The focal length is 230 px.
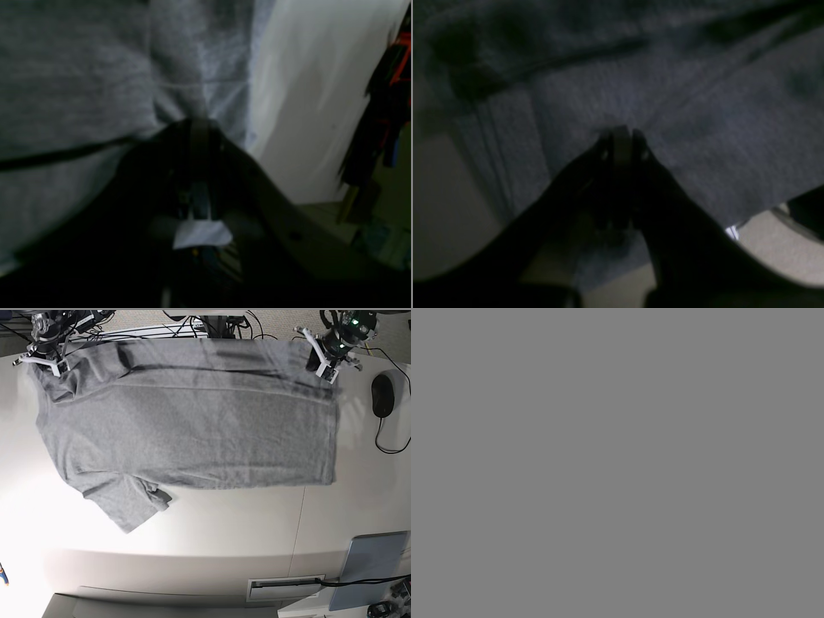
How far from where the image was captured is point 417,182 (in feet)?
0.476

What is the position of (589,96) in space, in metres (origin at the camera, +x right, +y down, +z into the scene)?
(-0.017, -0.035, 0.140)

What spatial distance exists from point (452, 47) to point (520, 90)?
4.5cm

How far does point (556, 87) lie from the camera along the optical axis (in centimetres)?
13.8

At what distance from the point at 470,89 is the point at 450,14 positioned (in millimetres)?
41

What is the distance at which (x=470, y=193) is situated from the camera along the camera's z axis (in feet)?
0.483

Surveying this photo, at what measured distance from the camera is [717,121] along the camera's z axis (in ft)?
0.491

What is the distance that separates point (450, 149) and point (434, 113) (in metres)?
0.023

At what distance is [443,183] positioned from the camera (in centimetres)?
14.6

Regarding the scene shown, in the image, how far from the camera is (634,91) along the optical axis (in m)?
0.143

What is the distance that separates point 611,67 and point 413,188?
145mm

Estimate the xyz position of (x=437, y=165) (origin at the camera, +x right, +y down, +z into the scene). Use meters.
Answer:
(-0.113, 0.007, 0.145)

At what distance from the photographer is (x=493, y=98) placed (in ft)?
0.440

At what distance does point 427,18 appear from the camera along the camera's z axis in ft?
0.421

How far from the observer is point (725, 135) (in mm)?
150

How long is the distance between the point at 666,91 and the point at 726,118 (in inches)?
1.72

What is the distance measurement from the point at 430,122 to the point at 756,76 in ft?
0.685

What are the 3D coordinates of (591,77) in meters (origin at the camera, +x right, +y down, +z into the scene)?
(-0.016, -0.046, 0.140)
